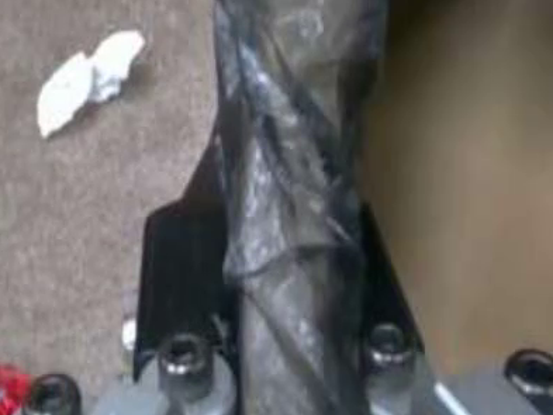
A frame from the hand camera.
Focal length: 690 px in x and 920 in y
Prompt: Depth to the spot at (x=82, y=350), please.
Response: 53.4 cm

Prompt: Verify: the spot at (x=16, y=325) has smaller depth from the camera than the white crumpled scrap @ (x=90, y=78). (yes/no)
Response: Yes

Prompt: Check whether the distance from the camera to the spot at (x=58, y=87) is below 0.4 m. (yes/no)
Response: No

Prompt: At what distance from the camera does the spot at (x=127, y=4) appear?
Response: 71.5 cm

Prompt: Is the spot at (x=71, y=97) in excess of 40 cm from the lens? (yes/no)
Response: Yes

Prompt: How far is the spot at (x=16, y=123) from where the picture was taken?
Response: 63.6 cm

